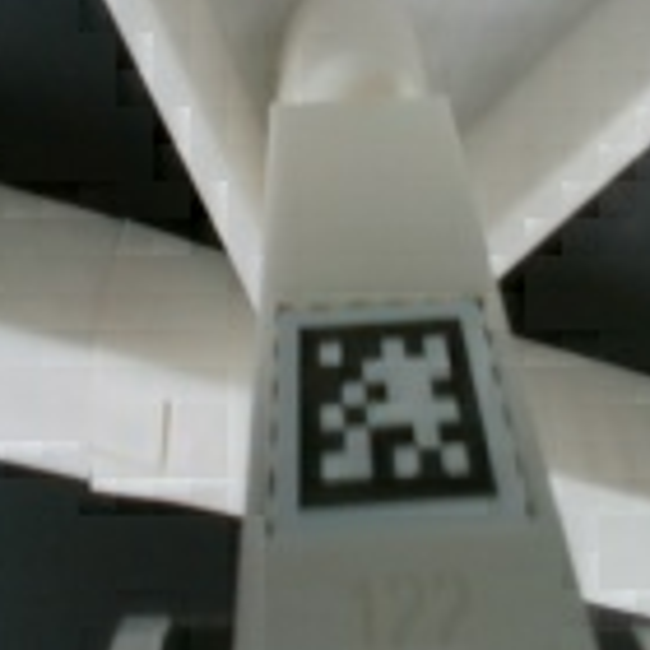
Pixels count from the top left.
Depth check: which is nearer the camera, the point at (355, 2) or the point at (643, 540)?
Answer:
point at (355, 2)
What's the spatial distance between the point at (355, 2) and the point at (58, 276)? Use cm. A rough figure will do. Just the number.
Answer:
7
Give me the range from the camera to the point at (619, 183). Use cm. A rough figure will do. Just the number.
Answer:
18
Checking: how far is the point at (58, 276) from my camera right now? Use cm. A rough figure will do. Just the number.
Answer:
17
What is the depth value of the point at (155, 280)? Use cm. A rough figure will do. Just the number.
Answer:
17
